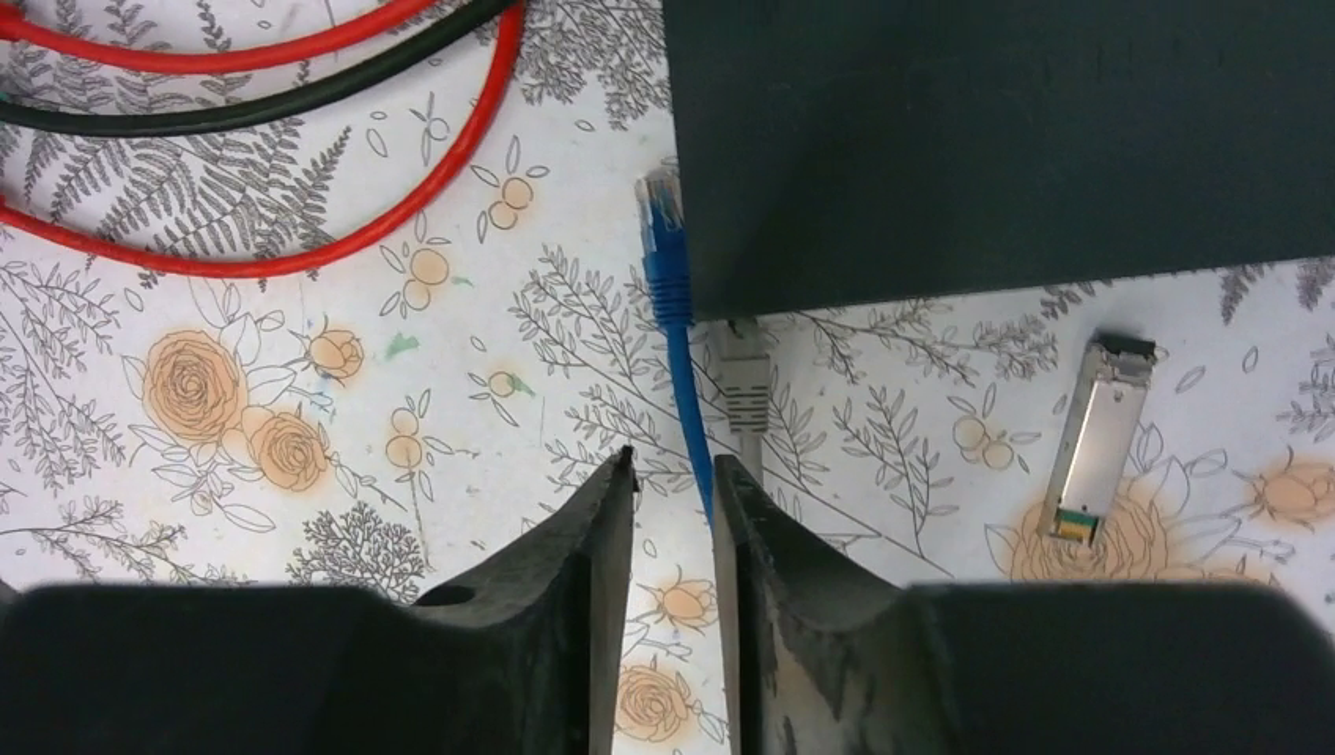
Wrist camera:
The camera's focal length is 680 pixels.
Okay, and how long is the small metal module (centimeters)? Number only.
Answer:
5.7
For the floral table cover and the small metal module, whose distance to the camera is larger?
Answer:
floral table cover
